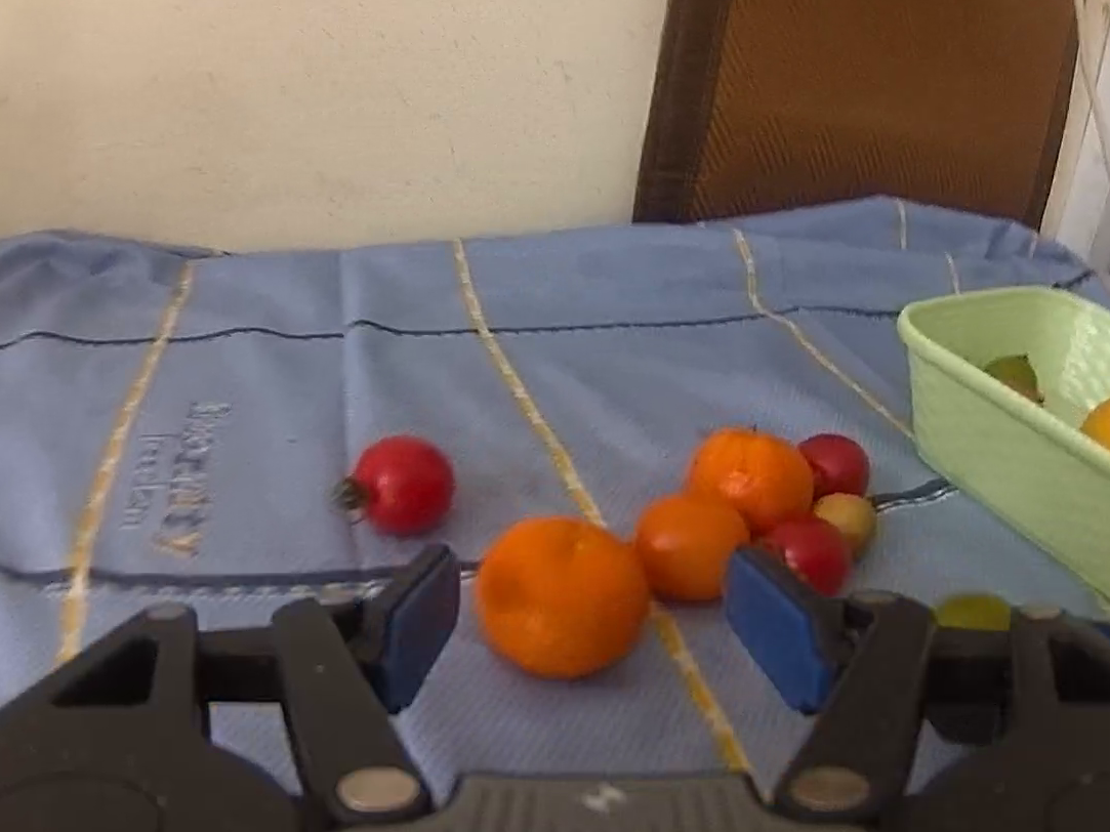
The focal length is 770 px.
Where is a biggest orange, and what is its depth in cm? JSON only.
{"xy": [563, 592], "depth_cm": 16.8}
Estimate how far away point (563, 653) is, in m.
0.17
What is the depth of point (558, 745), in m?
0.16
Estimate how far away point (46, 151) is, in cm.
32.4
